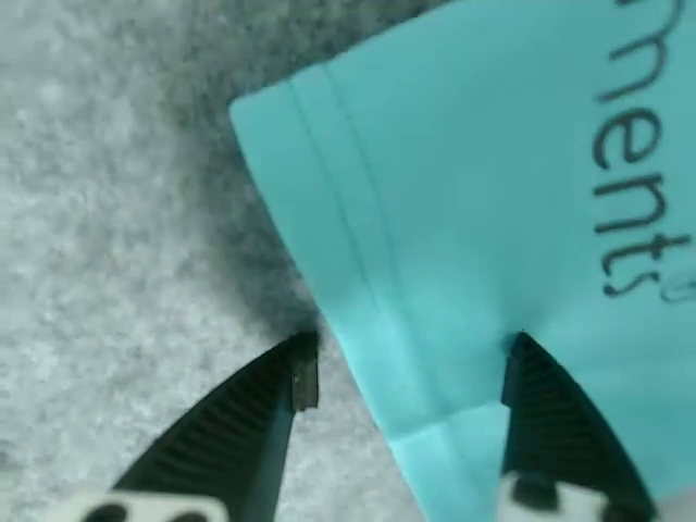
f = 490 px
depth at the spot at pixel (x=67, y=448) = 13 cm
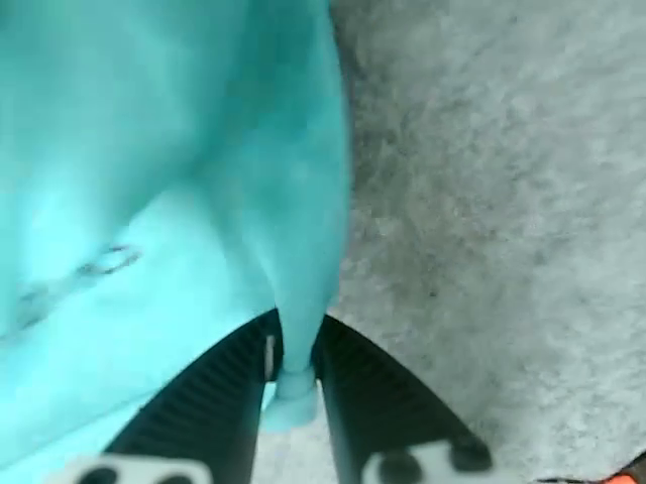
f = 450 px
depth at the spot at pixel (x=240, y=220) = 13 cm
